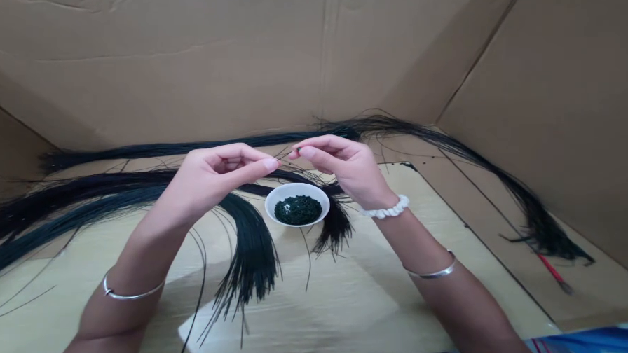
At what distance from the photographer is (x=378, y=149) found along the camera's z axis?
600 millimetres

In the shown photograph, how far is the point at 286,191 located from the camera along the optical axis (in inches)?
17.89

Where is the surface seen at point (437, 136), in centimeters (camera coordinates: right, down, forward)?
(35.0, -15.6, 65.1)

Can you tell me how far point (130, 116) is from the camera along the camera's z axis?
0.484 meters

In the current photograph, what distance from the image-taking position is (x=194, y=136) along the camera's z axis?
0.575 metres

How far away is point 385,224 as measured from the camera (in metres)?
0.276

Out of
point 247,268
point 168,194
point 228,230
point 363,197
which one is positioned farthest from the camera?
point 228,230

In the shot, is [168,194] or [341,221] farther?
[341,221]

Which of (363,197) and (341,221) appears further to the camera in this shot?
(341,221)

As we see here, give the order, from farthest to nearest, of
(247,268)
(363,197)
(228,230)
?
(228,230)
(247,268)
(363,197)

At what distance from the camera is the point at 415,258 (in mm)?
277

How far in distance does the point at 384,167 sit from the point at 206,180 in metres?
0.467

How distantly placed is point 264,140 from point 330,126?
0.199 m

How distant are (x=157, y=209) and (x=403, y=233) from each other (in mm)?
251

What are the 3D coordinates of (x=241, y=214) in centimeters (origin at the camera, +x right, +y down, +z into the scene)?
(-14.4, 9.9, 43.7)

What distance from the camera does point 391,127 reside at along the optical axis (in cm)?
65.9

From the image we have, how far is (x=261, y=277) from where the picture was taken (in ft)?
1.189

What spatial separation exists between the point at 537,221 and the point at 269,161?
52.6 cm

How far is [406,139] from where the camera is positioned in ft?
2.083

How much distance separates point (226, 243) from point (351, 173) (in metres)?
0.298

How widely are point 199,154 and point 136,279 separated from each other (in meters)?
0.177

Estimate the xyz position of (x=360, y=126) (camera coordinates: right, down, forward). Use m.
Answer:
(0.130, -0.186, 0.613)
